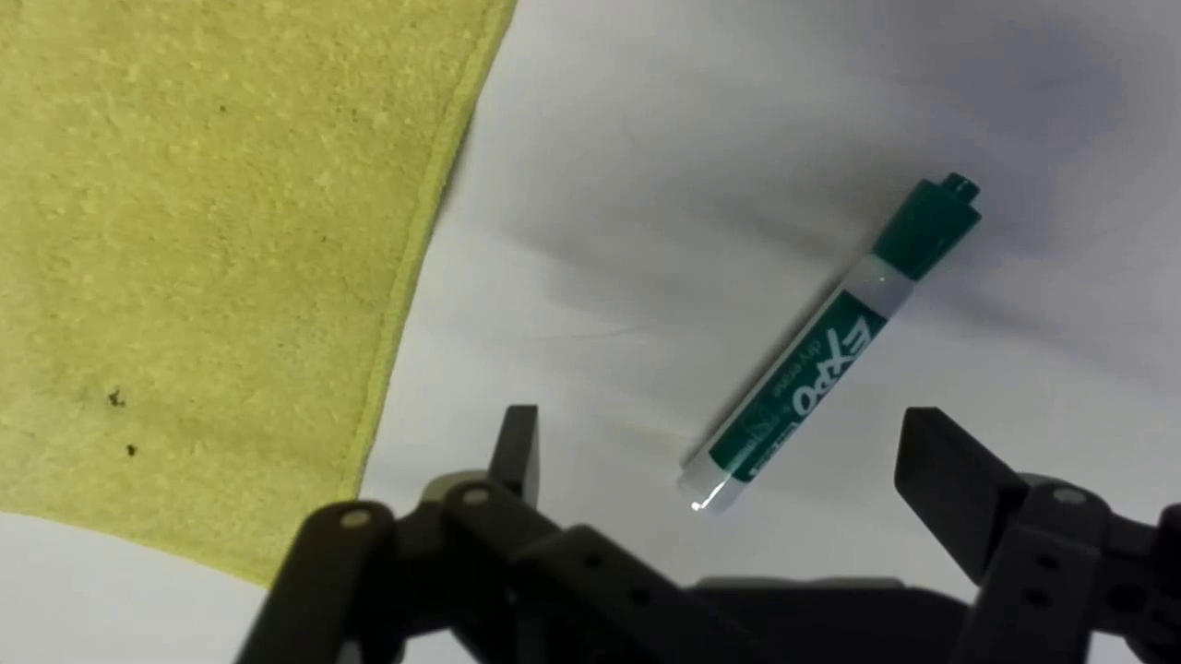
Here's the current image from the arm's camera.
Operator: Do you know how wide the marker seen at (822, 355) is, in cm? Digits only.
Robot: 1.8
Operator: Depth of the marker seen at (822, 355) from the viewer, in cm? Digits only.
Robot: 19.7
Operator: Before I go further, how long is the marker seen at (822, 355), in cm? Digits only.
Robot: 12.6
